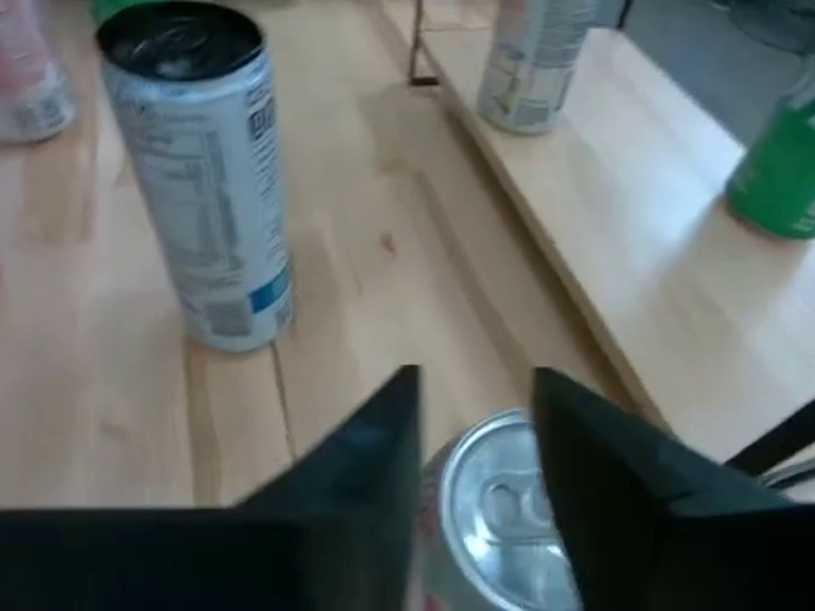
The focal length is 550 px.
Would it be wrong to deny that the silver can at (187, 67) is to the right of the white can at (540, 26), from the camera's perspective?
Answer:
No.
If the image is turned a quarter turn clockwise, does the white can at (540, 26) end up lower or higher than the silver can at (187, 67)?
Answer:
Lower.
